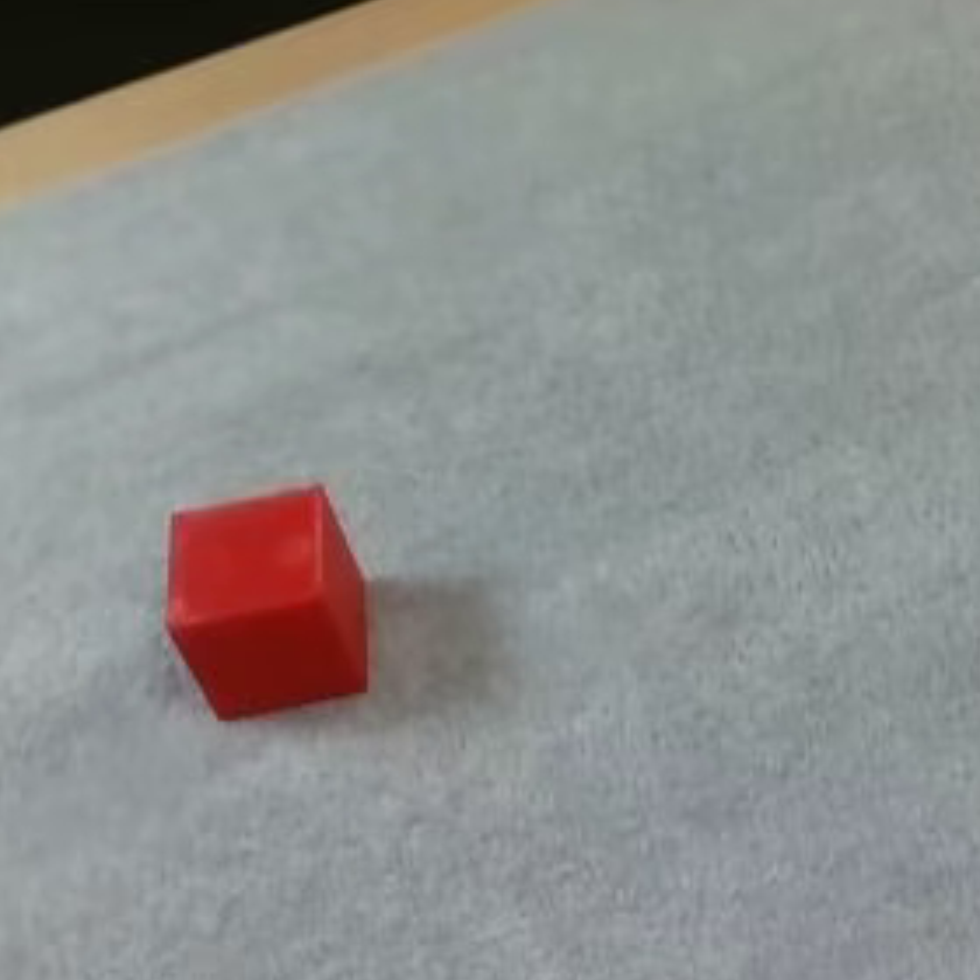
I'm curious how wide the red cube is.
0.050 m.
